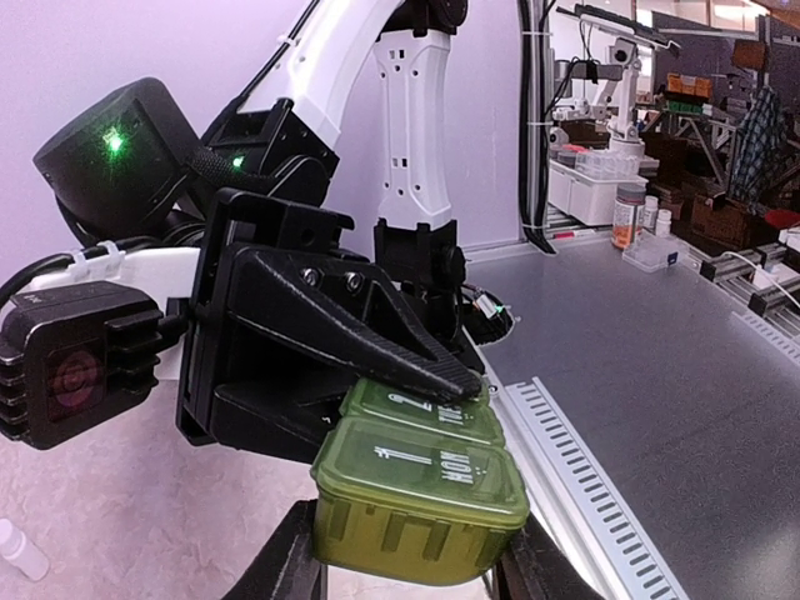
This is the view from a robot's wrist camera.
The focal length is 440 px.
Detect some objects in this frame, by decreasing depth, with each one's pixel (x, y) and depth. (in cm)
- brown cardboard box: [671, 153], 326.3 cm
- brown cardboard box: [731, 225], 245.3 cm
- plaid shirt: [761, 134], 201.7 cm
- white storage bin: [590, 200], 74.9 cm
- white plastic bottle: [651, 203], 73.3 cm
- white plastic bottle: [663, 229], 73.0 cm
- clear plastic container: [606, 165], 72.8 cm
- clear plastic container: [649, 253], 66.0 cm

